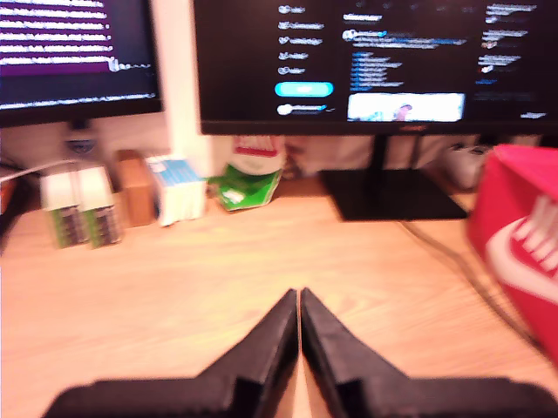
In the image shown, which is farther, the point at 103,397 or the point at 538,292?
the point at 538,292

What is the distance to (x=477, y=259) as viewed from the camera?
43.0 centimetres

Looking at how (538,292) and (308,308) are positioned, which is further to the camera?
(538,292)

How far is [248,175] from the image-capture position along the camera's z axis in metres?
0.577

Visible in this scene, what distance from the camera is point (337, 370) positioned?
0.081 meters

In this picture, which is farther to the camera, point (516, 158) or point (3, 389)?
point (516, 158)

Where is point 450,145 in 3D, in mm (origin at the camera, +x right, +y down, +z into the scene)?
(272, -120, 667)

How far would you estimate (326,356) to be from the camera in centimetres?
8.7

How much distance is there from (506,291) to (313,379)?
1.121 feet

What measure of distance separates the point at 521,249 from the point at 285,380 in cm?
34.0

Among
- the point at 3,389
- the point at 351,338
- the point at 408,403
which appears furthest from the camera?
the point at 3,389

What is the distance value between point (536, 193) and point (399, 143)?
1.026ft

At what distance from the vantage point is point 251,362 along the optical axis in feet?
0.278

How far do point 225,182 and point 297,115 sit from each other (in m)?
0.157

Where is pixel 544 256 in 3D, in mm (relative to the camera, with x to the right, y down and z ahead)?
(214, 33, 332)

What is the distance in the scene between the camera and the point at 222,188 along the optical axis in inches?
21.36

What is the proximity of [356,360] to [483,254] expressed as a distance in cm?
39.4

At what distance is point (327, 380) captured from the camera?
8.2 cm

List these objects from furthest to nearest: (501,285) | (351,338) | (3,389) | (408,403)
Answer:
(501,285) → (3,389) → (351,338) → (408,403)

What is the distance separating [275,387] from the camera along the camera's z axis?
0.086 metres

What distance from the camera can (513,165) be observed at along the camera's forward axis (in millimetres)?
386

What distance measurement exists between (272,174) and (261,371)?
506 millimetres

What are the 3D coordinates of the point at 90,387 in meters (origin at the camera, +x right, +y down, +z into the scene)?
(-0.029, 0.025, 0.058)
